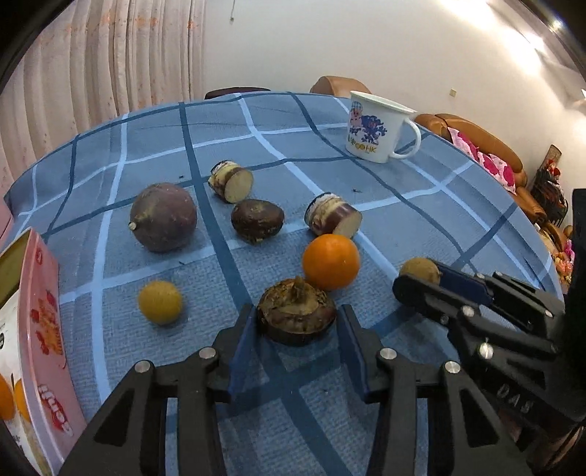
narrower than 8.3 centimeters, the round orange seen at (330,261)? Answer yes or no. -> yes
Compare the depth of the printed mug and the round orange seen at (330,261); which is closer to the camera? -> the round orange
